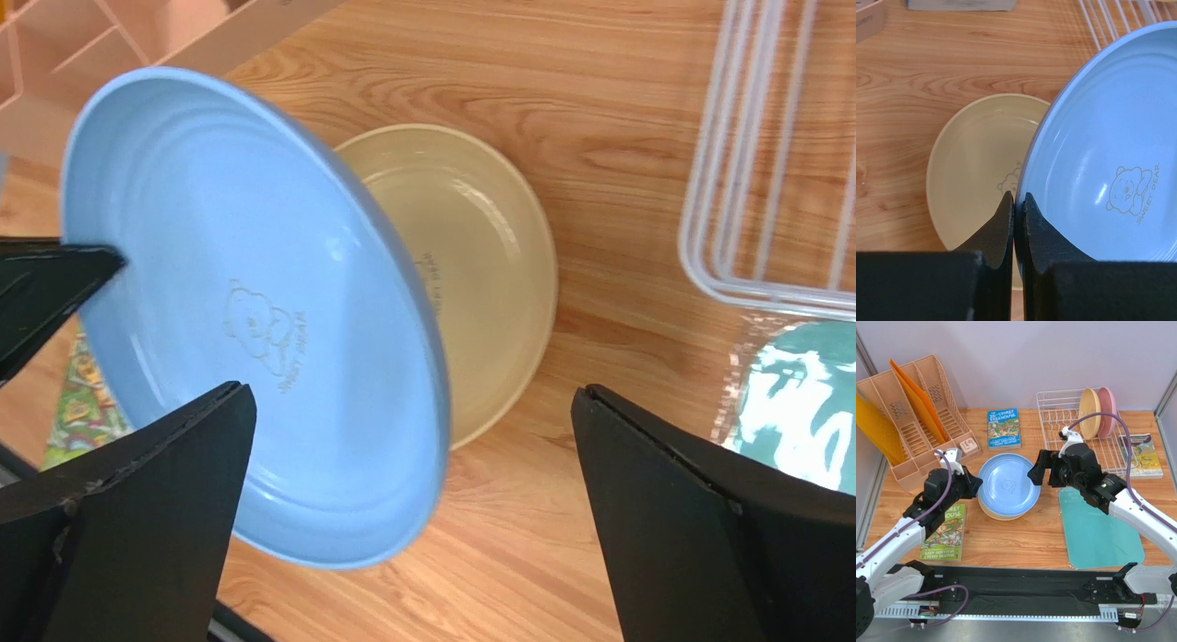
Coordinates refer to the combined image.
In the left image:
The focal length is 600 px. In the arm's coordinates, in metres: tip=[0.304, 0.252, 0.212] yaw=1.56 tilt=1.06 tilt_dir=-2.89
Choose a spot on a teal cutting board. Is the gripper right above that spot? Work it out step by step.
Teal cutting board: pixel (853, 415)
Going straight down, the gripper lands at: (444, 398)
Offset right in the image ~ 0.128 m
Offset up in the image ~ -0.008 m
Image right, in the arm's axes = (cos(yaw), sin(yaw)) = (cos(1.56), sin(1.56)) = (0.011, 1.000)
Image up, in the arm's axes = (-sin(yaw), cos(yaw)) = (-1.000, 0.011)
Move = offset right * image right + offset up * image up = 0.128 * (0.011, 1.000) + (-0.008) * (-1.000, 0.011) = (0.009, 0.128) m
New position = tip + move = (0.304, 0.252) + (0.009, 0.128) = (0.313, 0.380) m
Distance to move = sqrt(0.009**2 + 0.128**2) = 0.128 m
Lined up (within 0.02 m)? 0.128 >= 0.02, so no
